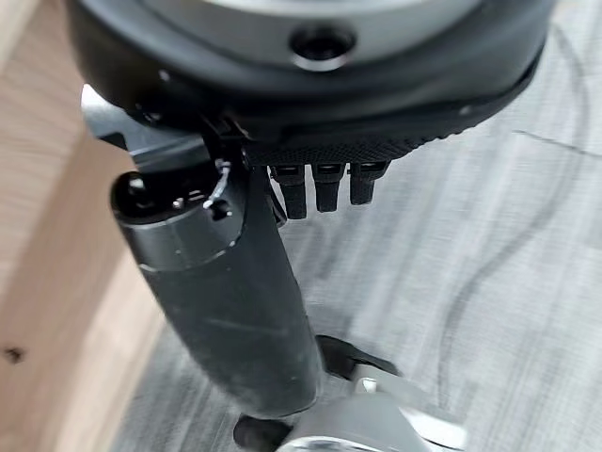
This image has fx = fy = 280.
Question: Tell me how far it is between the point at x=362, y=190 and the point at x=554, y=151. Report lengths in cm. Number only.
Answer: 65.7

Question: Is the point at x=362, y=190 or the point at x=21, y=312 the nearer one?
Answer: point at x=362, y=190

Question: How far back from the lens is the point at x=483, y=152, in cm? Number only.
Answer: 57.6

